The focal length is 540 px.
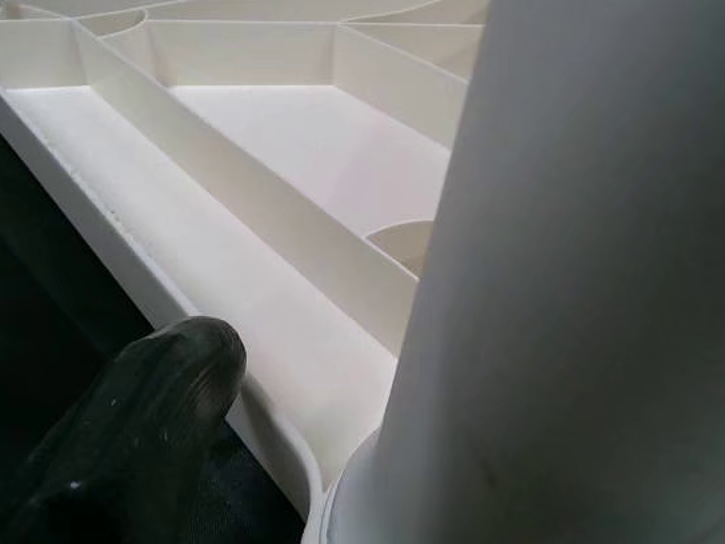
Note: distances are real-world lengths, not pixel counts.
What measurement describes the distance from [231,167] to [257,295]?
0.048 m

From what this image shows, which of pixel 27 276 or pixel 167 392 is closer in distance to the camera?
pixel 167 392

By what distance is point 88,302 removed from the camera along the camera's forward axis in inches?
6.20

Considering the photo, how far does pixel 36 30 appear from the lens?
0.703 feet

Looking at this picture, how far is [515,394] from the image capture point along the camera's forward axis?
65 mm

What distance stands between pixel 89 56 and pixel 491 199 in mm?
223

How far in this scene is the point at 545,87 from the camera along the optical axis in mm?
59

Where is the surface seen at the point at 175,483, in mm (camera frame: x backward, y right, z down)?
(-68, -24, 27)

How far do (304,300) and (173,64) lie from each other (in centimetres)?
14.9

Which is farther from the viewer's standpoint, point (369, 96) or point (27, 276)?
point (369, 96)

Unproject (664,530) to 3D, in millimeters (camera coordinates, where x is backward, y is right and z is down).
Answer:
(-57, 32, 27)

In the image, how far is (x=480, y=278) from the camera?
0.067 meters

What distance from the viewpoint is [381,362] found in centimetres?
13.6

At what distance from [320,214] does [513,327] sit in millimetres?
93

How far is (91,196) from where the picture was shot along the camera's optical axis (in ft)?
0.493

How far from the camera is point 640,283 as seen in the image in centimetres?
5.0

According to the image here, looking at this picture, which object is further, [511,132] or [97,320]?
[97,320]

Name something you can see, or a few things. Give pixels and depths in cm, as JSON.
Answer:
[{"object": "close white leg", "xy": [587, 291], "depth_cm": 5.4}]
